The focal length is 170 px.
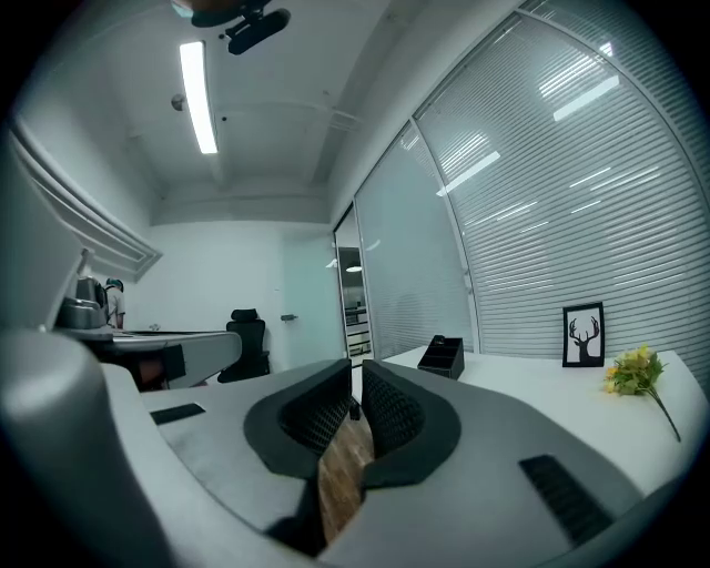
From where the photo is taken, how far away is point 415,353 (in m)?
0.960

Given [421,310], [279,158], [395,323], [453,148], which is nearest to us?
[453,148]

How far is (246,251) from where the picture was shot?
2.256 metres

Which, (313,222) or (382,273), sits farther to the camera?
(313,222)

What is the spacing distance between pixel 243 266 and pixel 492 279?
2790 mm

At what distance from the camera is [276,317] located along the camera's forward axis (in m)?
2.280

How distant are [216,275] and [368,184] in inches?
94.73

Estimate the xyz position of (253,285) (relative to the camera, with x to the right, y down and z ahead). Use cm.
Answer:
(-150.9, 6.8, 222.4)

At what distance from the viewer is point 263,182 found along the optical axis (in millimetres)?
2512

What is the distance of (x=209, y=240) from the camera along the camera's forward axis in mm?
2044

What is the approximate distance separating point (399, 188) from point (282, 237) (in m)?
2.000

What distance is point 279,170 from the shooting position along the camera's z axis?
250.0 cm

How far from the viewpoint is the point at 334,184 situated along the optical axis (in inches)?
100.59

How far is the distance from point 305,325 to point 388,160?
91.92 inches

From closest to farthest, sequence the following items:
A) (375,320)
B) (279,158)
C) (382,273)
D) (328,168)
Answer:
(382,273) < (375,320) < (279,158) < (328,168)

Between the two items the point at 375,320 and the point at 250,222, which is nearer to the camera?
the point at 375,320

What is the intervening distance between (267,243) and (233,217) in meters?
0.745

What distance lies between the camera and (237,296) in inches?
83.34

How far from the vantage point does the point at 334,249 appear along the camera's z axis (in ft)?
9.217

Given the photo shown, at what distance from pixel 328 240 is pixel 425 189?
204.5 centimetres

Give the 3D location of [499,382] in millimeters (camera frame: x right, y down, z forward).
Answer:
(501, 355, 426)

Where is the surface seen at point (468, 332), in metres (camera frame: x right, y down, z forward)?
(0.597, 0.274, 0.777)

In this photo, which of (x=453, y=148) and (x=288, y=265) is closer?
(x=453, y=148)
